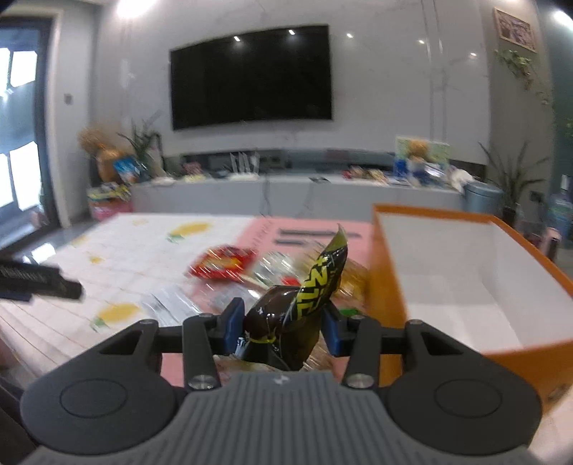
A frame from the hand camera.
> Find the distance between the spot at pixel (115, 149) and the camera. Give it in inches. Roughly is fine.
Around 73 in.
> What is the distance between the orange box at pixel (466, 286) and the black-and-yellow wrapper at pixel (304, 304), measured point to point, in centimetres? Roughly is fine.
My estimate is 37 cm.
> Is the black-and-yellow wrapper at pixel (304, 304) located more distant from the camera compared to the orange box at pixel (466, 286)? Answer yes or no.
no
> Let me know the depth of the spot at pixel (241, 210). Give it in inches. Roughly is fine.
I'd say 67 in.
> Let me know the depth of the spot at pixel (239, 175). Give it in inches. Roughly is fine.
It's about 69 in away.
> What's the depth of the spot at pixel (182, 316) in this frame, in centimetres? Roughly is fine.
31 cm or so.
